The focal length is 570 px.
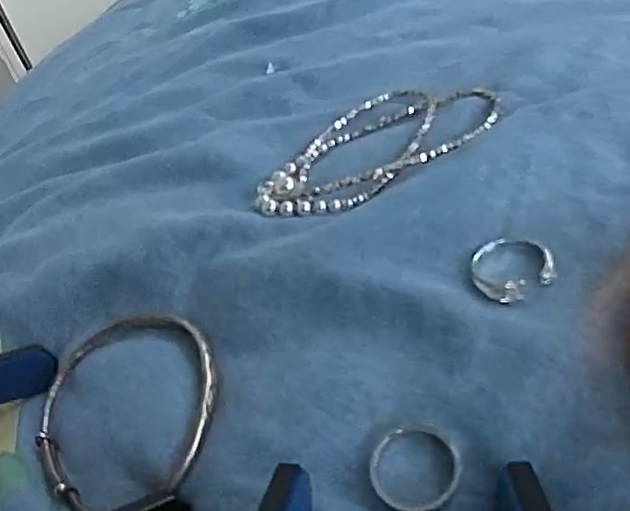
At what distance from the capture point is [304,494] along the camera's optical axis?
113mm

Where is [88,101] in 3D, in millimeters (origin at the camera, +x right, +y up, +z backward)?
(-154, 106, -355)

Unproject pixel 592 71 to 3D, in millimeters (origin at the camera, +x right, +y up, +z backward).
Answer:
(104, 74, -194)

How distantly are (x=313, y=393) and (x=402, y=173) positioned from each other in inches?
3.20

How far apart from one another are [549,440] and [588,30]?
196 millimetres

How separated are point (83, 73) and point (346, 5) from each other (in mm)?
234

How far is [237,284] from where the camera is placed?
0.173 meters

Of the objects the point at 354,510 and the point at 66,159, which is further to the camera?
the point at 66,159

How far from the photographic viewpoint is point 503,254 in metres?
0.145

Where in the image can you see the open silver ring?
(511,273)

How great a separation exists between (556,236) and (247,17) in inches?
11.75

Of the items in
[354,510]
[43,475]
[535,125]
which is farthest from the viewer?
[535,125]

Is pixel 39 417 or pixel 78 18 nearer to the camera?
pixel 39 417

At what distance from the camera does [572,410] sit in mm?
109

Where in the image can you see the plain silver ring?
(413, 468)

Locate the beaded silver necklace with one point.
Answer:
(373, 155)

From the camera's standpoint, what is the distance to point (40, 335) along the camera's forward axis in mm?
197

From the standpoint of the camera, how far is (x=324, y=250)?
0.553 feet

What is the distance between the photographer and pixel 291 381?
143 mm

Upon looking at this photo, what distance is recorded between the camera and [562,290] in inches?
5.14
